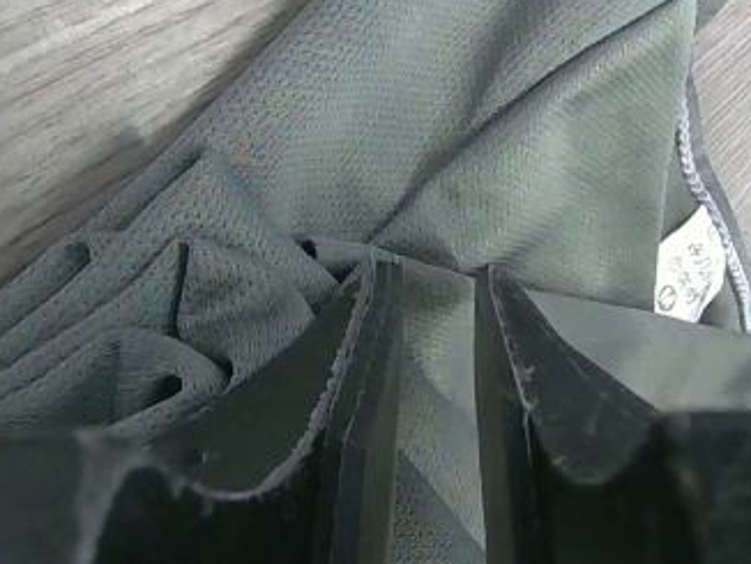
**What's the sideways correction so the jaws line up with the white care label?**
2.5 inches to the right

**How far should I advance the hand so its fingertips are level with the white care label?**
1.9 inches

